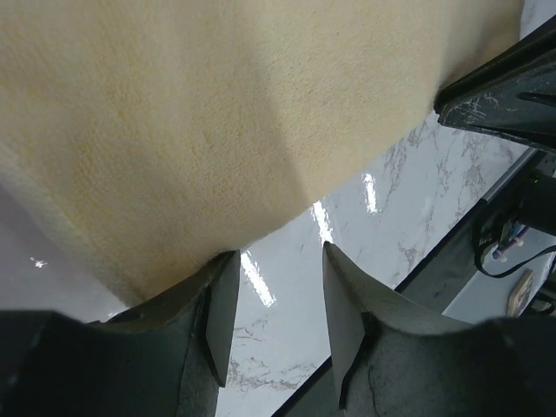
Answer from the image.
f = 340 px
**Depth of pixel [262, 188] minus depth of pixel [44, 46]? I need it in m. Just the number.**
0.063

**How far does the camera sit from pixel [360, 36]? I need it in m. Just the number.**
0.146

**Find the depth of pixel [497, 168]. I need it in m. Just the number.**
0.347

**Compute the depth of pixel [354, 215] in camera coordinates. I need it in m. Just the number.**
0.217

**Quick check: how far is pixel [262, 188] from pixel [360, 36]? I need it in m. Just the number.**
0.078

**How much distance separates the camera from pixel [207, 198]? I need it in m. Just the number.**
0.132

**how far away is pixel [299, 254] from the camera in this shot
I need it in m. Just the number.**
0.197

**What's the 3D distance pixel [207, 198] to pixel [299, 254]? I need it in m. Just the number.**
0.081

